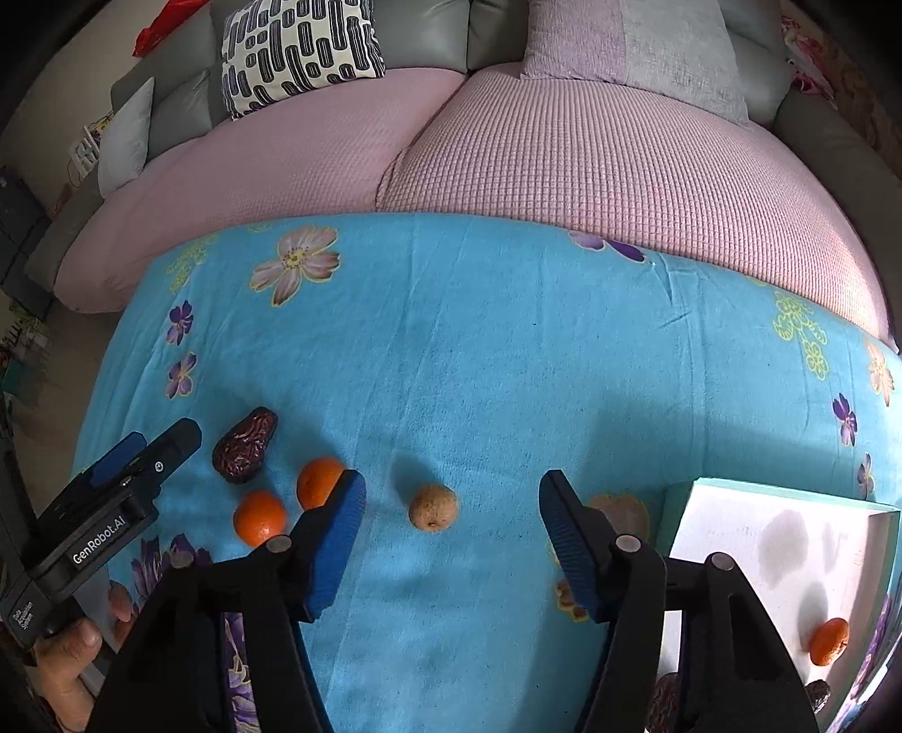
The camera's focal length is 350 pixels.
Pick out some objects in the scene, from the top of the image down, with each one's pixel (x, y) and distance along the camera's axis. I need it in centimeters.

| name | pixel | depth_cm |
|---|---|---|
| dried red date | [238, 456] | 18.3 |
| small orange fruit | [316, 481] | 16.9 |
| brown round longan | [434, 508] | 16.1 |
| small orange fruit | [260, 516] | 16.4 |

